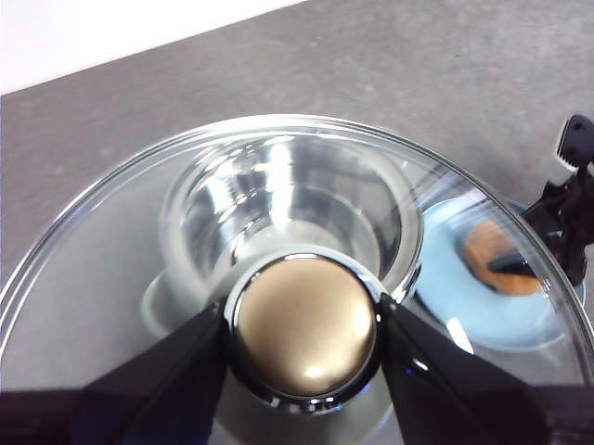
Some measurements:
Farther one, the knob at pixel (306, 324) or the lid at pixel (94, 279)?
lid
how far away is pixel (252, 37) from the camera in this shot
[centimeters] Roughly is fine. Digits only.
76
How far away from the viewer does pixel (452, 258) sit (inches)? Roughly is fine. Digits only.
20
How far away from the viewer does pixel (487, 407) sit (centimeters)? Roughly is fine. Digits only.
7
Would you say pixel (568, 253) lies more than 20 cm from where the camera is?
yes
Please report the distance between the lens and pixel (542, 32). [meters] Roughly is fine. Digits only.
0.79
